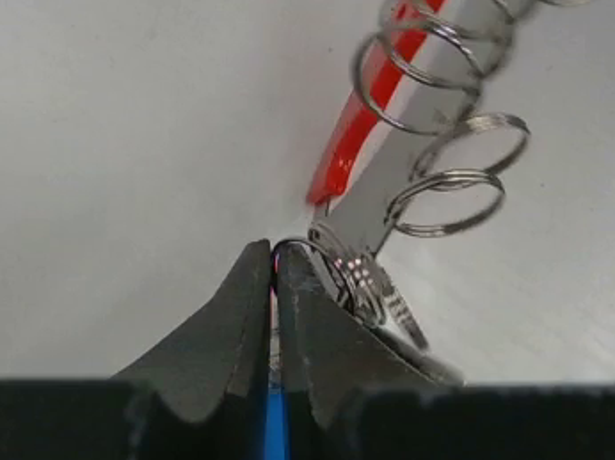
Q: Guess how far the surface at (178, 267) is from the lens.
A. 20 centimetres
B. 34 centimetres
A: A. 20 centimetres
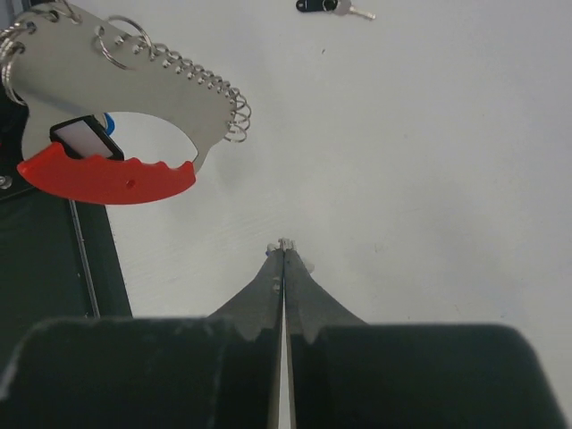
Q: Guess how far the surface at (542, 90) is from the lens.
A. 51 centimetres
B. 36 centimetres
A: B. 36 centimetres
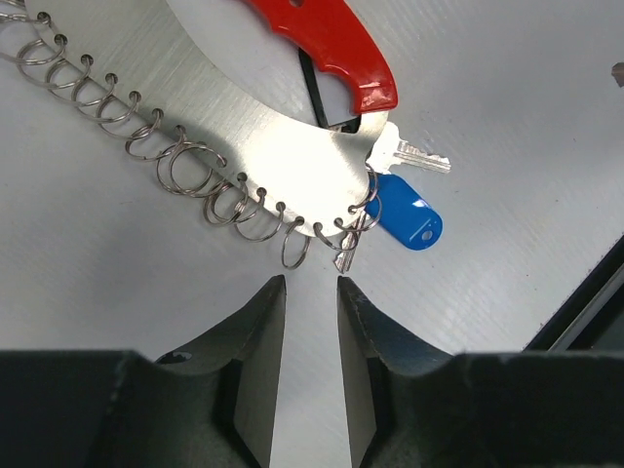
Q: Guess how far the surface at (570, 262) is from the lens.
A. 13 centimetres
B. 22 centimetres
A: B. 22 centimetres
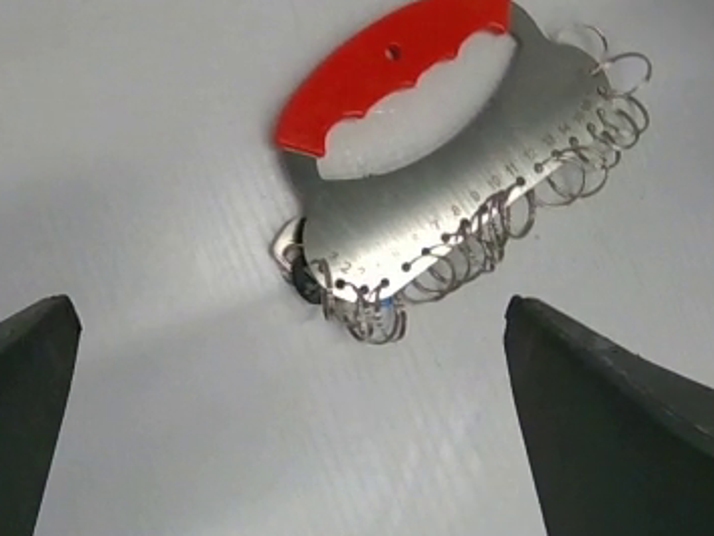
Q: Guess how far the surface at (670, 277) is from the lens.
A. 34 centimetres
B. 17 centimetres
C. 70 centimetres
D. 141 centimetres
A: A. 34 centimetres
